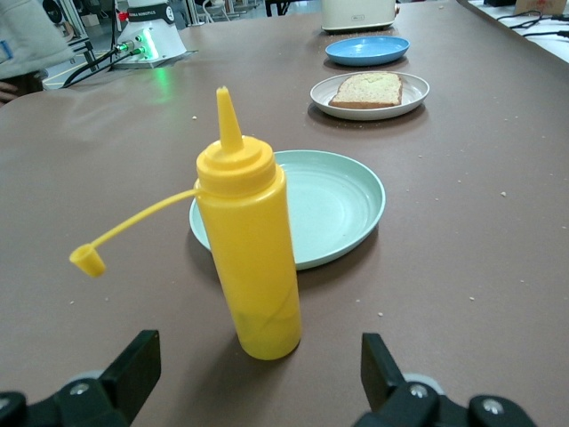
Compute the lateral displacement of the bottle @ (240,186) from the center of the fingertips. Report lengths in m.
0.01m left
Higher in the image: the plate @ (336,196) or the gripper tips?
The plate @ (336,196)
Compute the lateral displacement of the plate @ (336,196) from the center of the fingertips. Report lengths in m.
0.07m right
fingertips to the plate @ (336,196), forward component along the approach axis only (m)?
About 0.23m
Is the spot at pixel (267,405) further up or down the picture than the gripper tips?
Down
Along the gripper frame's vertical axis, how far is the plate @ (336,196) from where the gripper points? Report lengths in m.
0.06m up
